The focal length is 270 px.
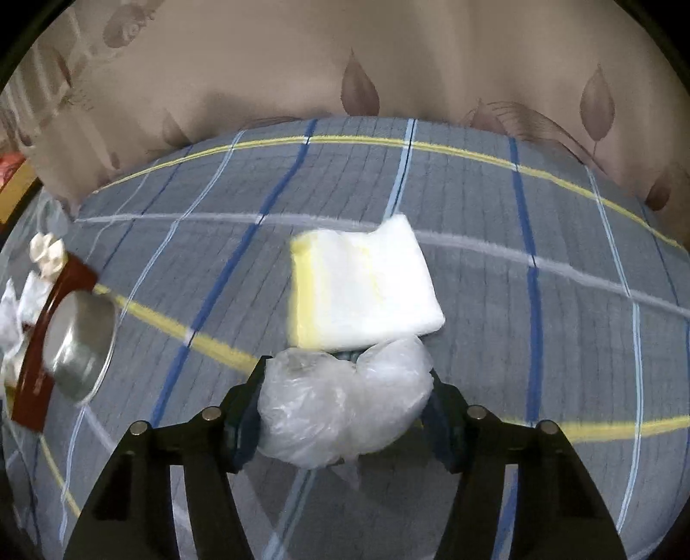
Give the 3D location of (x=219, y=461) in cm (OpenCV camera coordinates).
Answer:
(-3.4, 4.7, 5.7)

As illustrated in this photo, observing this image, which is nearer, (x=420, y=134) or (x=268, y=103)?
(x=420, y=134)

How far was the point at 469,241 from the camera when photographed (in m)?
0.160

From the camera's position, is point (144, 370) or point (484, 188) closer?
point (144, 370)

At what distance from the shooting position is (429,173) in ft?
0.653

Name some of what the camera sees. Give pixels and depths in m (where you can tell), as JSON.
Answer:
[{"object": "plaid bedcover", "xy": [495, 276], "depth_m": 0.144}, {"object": "bed", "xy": [474, 207], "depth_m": 0.176}, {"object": "curtain", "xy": [259, 65]}, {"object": "crumpled clear plastic bag", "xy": [341, 409]}]

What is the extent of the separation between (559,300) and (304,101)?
31.1cm

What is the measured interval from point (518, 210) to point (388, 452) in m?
0.190

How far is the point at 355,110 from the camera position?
24.1 cm

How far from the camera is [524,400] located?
0.105 metres

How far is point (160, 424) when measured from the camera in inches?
4.89

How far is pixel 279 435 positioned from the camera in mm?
77

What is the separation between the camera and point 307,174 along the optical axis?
0.736 feet

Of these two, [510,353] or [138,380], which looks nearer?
[510,353]

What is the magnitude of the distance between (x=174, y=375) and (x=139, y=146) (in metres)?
0.465

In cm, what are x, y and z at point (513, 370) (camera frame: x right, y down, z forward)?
(8.9, 4.1, 11.5)

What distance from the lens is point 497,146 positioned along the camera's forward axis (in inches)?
7.79

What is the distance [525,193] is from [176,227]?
328 millimetres
